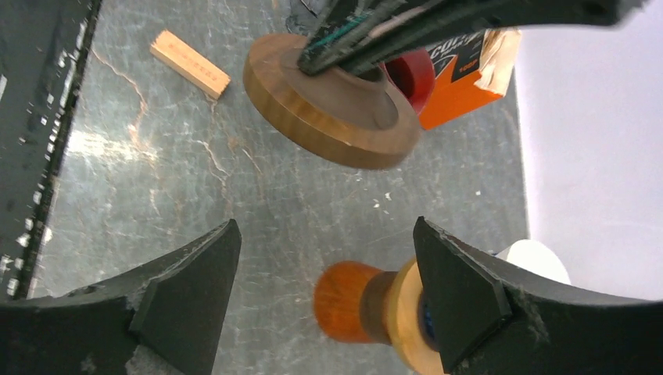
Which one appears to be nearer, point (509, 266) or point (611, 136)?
point (509, 266)

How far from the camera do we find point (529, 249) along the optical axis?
21.4cm

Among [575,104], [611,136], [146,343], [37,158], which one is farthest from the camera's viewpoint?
[575,104]

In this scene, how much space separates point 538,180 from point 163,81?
66.7 cm

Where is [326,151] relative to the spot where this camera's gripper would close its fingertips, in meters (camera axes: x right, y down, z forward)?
(0.000, -0.033, 0.000)

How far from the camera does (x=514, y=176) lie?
0.639 meters

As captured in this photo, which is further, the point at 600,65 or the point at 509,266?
the point at 600,65

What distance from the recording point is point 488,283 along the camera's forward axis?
0.262 feet

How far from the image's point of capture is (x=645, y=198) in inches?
20.70

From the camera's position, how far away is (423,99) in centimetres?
34.9

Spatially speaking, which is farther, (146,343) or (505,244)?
(505,244)

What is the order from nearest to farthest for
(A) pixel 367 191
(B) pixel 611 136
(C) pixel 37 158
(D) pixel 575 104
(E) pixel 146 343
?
(E) pixel 146 343
(C) pixel 37 158
(A) pixel 367 191
(B) pixel 611 136
(D) pixel 575 104

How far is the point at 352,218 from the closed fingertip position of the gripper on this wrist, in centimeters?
27.3

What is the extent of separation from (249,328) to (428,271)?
0.843 ft

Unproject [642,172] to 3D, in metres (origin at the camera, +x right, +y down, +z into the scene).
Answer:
(0.497, -0.026, 0.533)

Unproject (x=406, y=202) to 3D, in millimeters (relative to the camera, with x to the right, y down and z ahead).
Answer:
(107, 20, 474)

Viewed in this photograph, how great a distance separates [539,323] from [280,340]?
0.325 meters

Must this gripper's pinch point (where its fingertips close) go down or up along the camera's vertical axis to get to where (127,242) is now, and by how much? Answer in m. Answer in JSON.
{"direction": "down", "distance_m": 0.030}

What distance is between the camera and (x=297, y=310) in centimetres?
36.0

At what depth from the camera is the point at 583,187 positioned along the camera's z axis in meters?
0.597

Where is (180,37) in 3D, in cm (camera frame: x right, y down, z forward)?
(-15.3, -15.6, 34.5)

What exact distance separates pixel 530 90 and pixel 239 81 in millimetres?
625

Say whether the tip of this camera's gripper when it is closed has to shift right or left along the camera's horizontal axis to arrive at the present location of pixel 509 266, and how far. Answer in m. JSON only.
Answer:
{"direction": "right", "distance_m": 0.050}

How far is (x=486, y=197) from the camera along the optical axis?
0.578 metres

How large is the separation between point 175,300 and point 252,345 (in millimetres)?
275

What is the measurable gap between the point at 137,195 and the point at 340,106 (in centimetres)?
23.1

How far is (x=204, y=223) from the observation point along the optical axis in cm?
32.5
